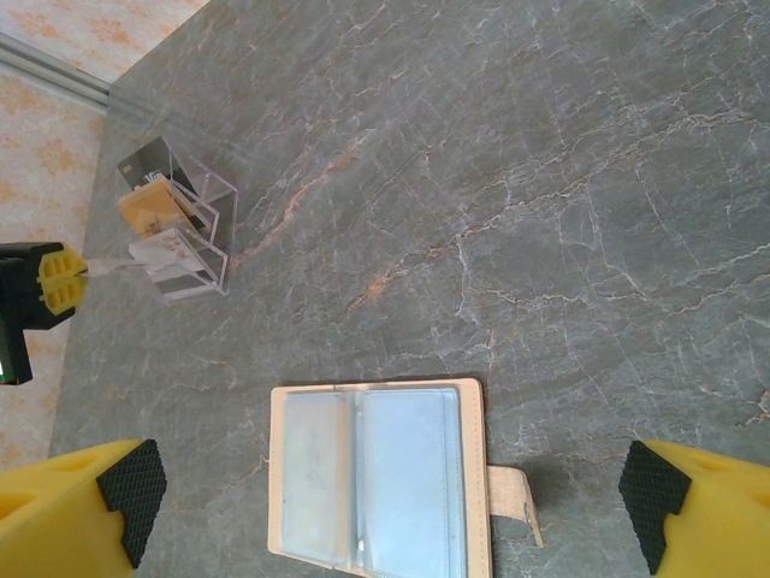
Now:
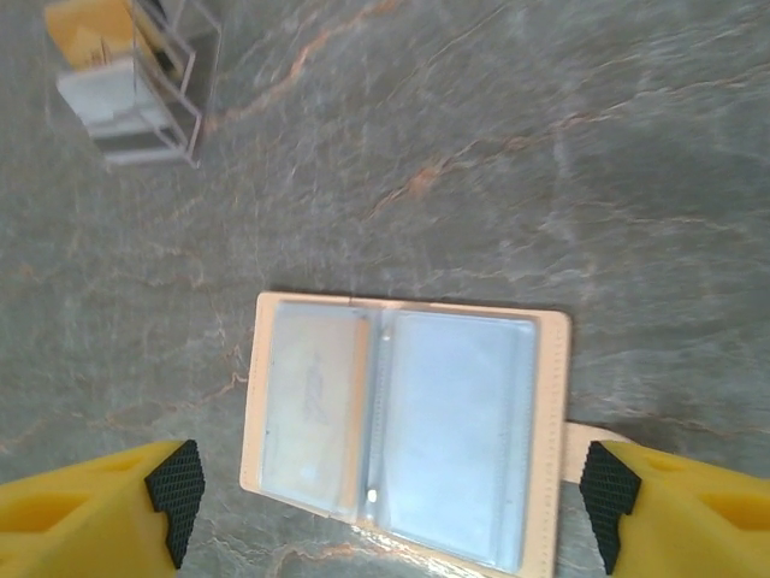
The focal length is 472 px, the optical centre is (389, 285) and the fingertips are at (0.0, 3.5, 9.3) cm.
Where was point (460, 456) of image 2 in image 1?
[415, 504]
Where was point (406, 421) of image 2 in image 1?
[377, 479]
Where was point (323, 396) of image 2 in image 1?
[320, 467]
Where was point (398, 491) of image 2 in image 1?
[376, 538]
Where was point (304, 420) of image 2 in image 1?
[309, 488]
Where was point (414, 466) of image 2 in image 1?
[385, 516]
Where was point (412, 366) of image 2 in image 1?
[377, 434]
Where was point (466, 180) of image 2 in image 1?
[404, 284]
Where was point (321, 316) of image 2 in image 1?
[315, 401]
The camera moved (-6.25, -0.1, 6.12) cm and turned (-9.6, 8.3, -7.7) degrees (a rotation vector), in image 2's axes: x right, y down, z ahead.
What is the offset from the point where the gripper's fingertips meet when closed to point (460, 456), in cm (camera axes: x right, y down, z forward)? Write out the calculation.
In image 1: (415, 504)
Lens distortion: small
With the camera's turn undone = (415, 504) rotated by (9.6, -8.3, 7.7) degrees = (324, 412)
Shift in x = 324 - 460 = -136 px
Pixels from centre = 324 - 389 = -65 px
Depth = (focal length * move right - pixels from centre * move ahead) / shift = (472 * (-6.25) - (-65) * 6.12) / (-136) = (-2950 - (-397.8)) / (-136) = -2552.2 / (-136) = 18.8 cm
Right of the camera = (x - centre x) * depth / focal length = (460 - 389) * 18.8 / 472 = 2.8 cm
Down from the camera = (y - centre y) * depth / focal length = (456 - 285) * 18.8 / 472 = 6.8 cm
Offset = (right, down, depth) - fingertips = (2.8, 6.8, 18.8) - (0.0, 3.5, 9.3) = (2.8, 3.3, 9.5) cm
Would the fingertips close on that exact spot? no
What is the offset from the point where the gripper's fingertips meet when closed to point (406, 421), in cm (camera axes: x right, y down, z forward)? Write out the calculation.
In image 1: (377, 479)
Lens distortion: small
With the camera's turn undone = (377, 479) rotated by (9.6, -8.3, 7.7) degrees = (290, 387)
Shift in x = 290 - 406 = -116 px
Pixels from centre = 290 - 389 = -99 px
Depth = (focal length * move right - pixels from centre * move ahead) / shift = (472 * (-6.25) - (-99) * 6.12) / (-116) = (-2950 - (-605.88)) / (-116) = -2344.12 / (-116) = 20.2 cm
Right of the camera = (x - centre x) * depth / focal length = (406 - 389) * 20.2 / 472 = 0.7 cm
Down from the camera = (y - centre y) * depth / focal length = (421 - 285) * 20.2 / 472 = 5.8 cm
Offset = (right, down, depth) - fingertips = (0.7, 5.8, 20.2) - (0.0, 3.5, 9.3) = (0.7, 2.3, 10.9) cm
Would the fingertips close on that exact spot? no
